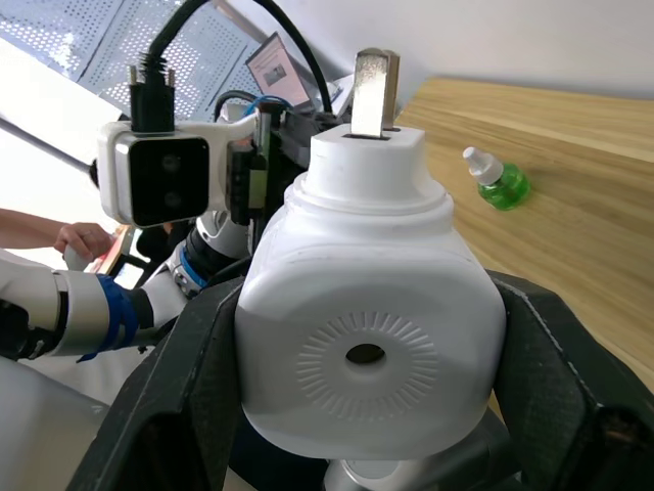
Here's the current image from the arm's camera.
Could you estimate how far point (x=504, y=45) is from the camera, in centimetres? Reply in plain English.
Looks like 46.6 centimeters.
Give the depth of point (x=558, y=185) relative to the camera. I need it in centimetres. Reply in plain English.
38.3 centimeters, roughly.
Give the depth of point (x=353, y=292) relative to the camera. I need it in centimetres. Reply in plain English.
Somewhere near 7.3 centimeters.
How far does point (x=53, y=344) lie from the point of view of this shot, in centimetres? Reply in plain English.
29.4 centimeters from the camera.
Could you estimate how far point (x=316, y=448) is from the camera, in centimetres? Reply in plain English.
The camera is 9.1 centimeters from point (x=316, y=448).
